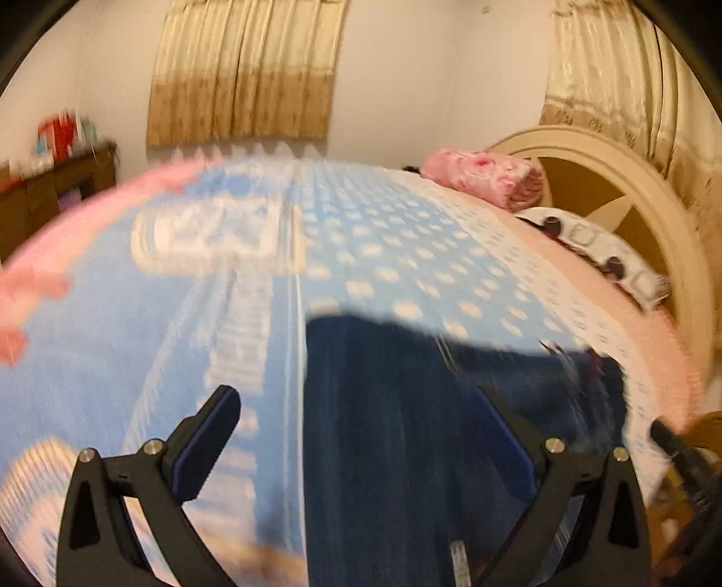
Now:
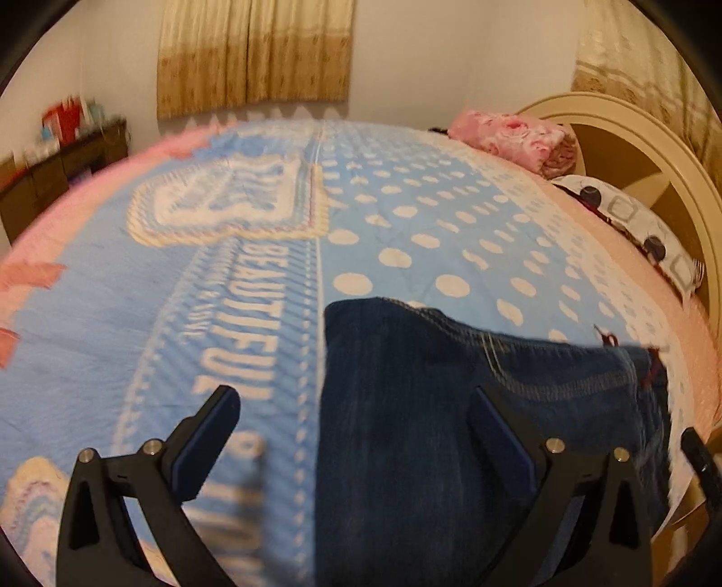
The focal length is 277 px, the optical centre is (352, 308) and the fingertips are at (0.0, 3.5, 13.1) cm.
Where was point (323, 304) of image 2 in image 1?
[302, 326]
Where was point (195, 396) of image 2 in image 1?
[197, 404]
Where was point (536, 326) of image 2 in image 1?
[479, 340]
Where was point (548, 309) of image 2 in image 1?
[491, 327]
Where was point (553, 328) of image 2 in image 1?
[495, 341]
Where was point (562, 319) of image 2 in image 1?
[505, 334]
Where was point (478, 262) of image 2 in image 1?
[430, 291]
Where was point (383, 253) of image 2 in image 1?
[351, 286]
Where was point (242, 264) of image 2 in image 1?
[235, 292]
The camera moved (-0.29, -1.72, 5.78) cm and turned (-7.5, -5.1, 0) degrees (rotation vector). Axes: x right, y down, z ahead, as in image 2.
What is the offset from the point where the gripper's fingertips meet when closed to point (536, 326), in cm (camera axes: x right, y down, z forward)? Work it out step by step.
Same point in image 1: (479, 340)
Lens distortion: too large to triangulate
Estimated depth: about 20.4 cm
Right of the camera: about 16.1 cm
Down from the camera: about 1.6 cm
Offset = (right, down, depth) - fingertips = (16.1, 1.6, 20.4) - (0.0, 3.5, 13.1) = (16.1, -1.9, 7.3) cm
Between the fingers? no
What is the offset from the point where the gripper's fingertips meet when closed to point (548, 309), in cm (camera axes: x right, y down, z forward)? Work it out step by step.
Same point in image 1: (491, 327)
Lens distortion: too large to triangulate
Estimated depth: about 22.4 cm
Right of the camera: about 19.3 cm
Down from the camera: about 0.1 cm
Offset = (right, down, depth) - fingertips = (19.3, 0.1, 22.4) - (0.0, 3.5, 13.1) = (19.3, -3.4, 9.3) cm
Between the fingers? no
